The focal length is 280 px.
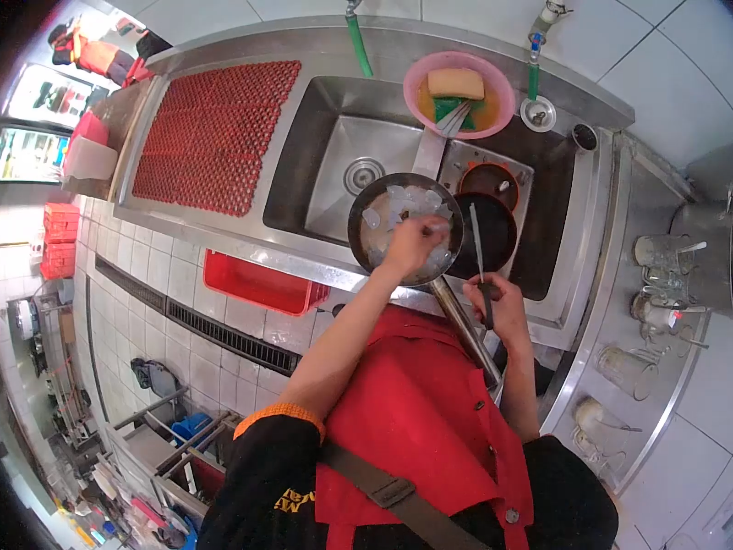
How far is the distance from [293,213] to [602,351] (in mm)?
883

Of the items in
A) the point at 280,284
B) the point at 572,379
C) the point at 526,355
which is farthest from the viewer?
the point at 280,284

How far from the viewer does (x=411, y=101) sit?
0.461 m

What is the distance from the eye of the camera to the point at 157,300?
1725mm

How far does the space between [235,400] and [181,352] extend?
0.557 m

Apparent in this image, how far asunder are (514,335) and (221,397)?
77.34 inches

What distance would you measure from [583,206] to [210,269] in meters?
1.495

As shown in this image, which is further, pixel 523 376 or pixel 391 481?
pixel 523 376

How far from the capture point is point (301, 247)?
0.590m

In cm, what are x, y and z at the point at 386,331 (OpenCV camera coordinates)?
(3.3, 9.3, 46.1)

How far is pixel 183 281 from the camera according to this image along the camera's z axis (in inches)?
63.90

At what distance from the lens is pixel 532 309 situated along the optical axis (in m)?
0.536

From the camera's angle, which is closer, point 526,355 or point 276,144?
point 526,355

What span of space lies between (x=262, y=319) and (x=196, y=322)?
1.961 ft

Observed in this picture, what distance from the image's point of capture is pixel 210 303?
5.336 feet

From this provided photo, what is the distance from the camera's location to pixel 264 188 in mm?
600

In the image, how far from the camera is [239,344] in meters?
1.642

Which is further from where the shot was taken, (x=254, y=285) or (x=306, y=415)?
(x=254, y=285)

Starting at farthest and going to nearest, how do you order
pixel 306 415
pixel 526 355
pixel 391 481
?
pixel 526 355, pixel 306 415, pixel 391 481

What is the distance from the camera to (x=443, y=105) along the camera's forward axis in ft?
1.660

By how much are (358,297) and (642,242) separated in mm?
666

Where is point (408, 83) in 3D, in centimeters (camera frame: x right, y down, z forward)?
(7.2, -37.9, 45.8)

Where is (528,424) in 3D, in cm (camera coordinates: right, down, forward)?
(25.3, 24.0, 34.8)
